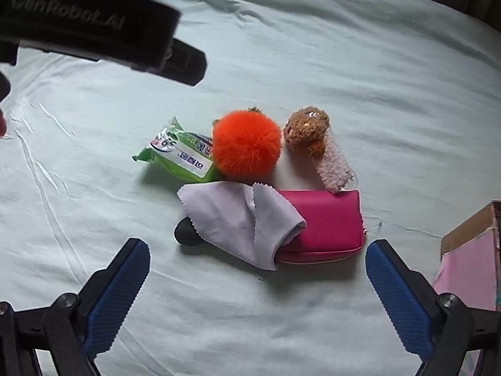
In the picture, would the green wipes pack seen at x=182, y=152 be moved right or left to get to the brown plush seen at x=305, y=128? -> right
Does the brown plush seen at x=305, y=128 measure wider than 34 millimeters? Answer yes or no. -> yes
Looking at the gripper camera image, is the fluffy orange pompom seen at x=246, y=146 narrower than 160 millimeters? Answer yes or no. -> yes
